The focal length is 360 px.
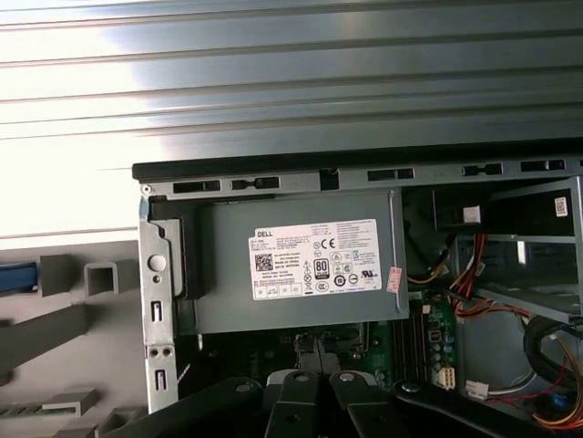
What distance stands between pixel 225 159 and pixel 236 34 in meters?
0.234

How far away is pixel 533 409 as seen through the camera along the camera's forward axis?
35.8 centimetres

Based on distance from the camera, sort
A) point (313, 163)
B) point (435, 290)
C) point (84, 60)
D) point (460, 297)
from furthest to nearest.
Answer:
point (84, 60)
point (435, 290)
point (460, 297)
point (313, 163)

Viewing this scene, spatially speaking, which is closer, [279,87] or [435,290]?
[435,290]

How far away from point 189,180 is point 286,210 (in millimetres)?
58

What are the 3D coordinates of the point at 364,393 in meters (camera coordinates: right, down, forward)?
(0.021, 0.049, 0.104)

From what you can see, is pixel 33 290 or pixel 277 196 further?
pixel 33 290

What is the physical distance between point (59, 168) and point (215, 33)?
213mm

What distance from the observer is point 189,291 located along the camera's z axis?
0.665ft

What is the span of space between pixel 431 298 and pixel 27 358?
0.353 meters

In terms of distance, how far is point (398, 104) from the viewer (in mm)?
374

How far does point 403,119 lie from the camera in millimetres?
374

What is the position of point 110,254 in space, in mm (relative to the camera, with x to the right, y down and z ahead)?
(-183, 31, 363)

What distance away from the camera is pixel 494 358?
1.194 ft

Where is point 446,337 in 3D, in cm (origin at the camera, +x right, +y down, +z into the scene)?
(15.3, 11.1, 35.1)

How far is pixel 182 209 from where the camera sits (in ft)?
0.669

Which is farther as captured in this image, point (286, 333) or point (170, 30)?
point (170, 30)

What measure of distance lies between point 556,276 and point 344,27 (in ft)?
1.105

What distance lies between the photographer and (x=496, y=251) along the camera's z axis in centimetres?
36.2

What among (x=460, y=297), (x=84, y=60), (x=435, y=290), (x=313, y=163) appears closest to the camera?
(x=313, y=163)

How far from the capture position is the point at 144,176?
0.659 feet

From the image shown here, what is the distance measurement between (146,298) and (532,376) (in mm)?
368

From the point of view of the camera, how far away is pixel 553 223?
0.789 feet
